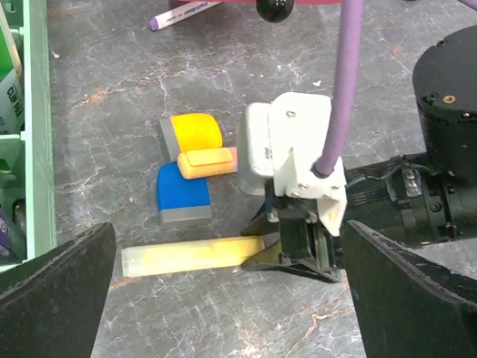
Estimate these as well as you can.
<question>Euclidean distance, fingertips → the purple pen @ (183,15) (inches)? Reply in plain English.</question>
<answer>Around 13.1 inches to the purple pen @ (183,15).</answer>
